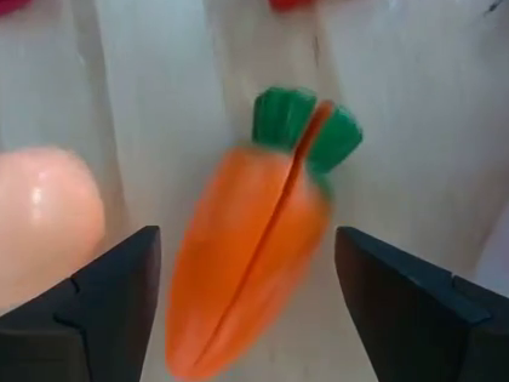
Would pushing the carrot at (252, 244) away from the round peach-colored fruit at (11, 226) send it rightward in this image?
Yes.
After trading the spots of the carrot at (252, 244) and the round peach-colored fruit at (11, 226), which way would the carrot at (252, 244) have moved in the picture, left or right?
Left.
